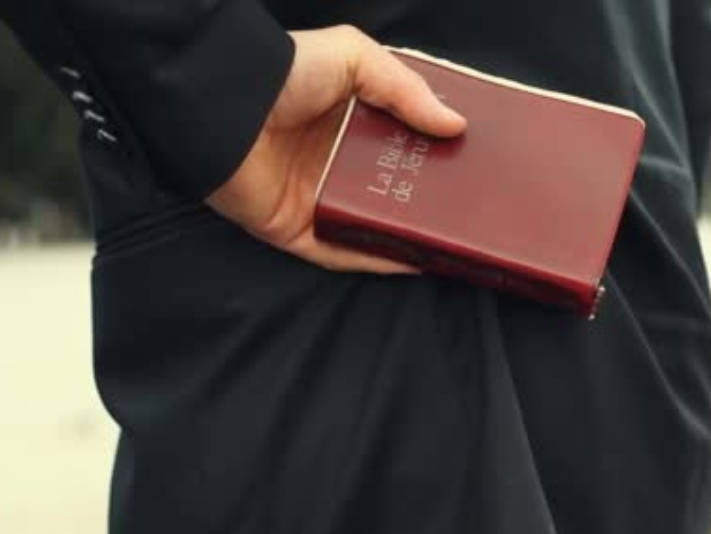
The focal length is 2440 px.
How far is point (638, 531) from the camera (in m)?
1.35
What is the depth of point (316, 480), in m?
1.29
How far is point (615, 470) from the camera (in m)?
1.33
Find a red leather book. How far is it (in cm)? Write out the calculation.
Location: (488, 186)
Endpoints: (326, 175), (624, 197)
Size in pixels = √((624 - 326)² + (197 - 175)²) = 299 px
Physical size ≈ 16.0 cm
Depth = focal length · physical size / size in pixels = 2440 · 16.0 / 299 = 130.6 cm
